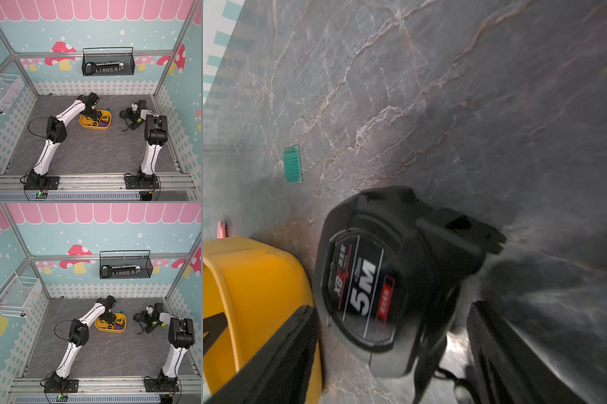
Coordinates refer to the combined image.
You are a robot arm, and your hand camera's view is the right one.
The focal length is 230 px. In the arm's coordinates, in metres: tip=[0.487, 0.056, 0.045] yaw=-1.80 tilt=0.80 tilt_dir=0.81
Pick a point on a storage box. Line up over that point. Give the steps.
Storage box: at (253, 277)
Spot straight below the gripper: (393, 323)
Offset right in the picture ≈ -0.138 m
Offset up in the picture ≈ -0.022 m, after correcting for the viewing angle (in raw pixels, the point is above the landing spot)
Picture right, in the arm's axes = (cos(yaw), sin(yaw)) = (cos(-1.80), sin(-1.80)) = (-0.227, -0.974)
Picture up, in the arm's axes = (-sin(yaw), cos(yaw)) = (0.974, -0.227)
Move = offset right × picture right + offset up × picture up = -0.138 × (-0.227, -0.974) + (-0.022) × (0.974, -0.227) = (0.010, 0.139) m
Goal = tip + move = (0.487, 0.056) + (0.010, 0.139) = (0.497, 0.195) m
Length of the move = √(0.010² + 0.139²) = 0.139 m
Lined up before the move (within 0.02 m)? 0.139 ≥ 0.02, so no
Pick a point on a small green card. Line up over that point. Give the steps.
Small green card: at (292, 164)
Spot straight below the gripper: (393, 323)
Offset right in the picture ≈ -0.151 m
Offset up in the picture ≈ 0.062 m
Picture right, in the arm's axes = (cos(yaw), sin(yaw)) = (cos(-1.80), sin(-1.80)) = (-0.227, -0.974)
Picture up, in the arm's axes = (-sin(yaw), cos(yaw)) = (0.974, -0.227)
Move = offset right × picture right + offset up × picture up = -0.151 × (-0.227, -0.974) + 0.062 × (0.974, -0.227) = (0.095, 0.133) m
Goal = tip + move = (0.487, 0.056) + (0.095, 0.133) = (0.582, 0.189) m
Length of the move = √(0.095² + 0.133²) = 0.163 m
Lined up before the move (within 0.02 m)? 0.163 ≥ 0.02, so no
